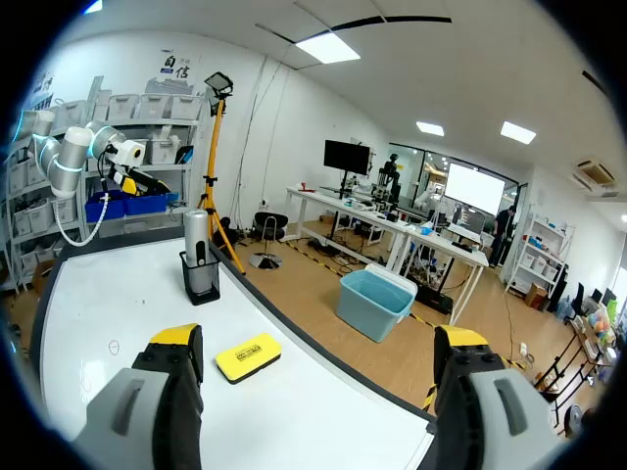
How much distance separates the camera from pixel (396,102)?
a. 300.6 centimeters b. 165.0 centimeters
a
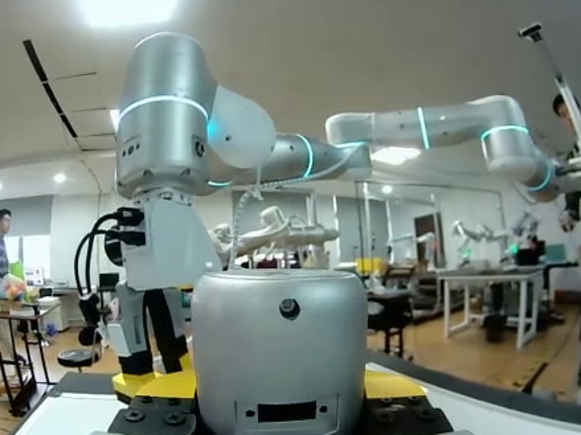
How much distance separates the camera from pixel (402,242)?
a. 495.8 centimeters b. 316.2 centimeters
a
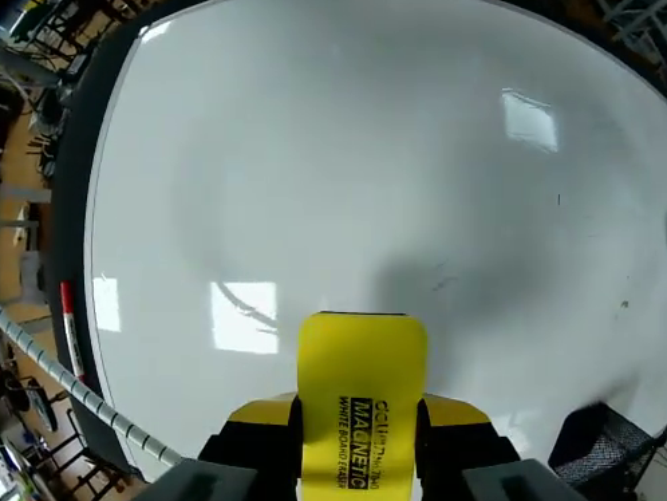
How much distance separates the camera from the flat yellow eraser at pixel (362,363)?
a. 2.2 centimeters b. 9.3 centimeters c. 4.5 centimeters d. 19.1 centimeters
b
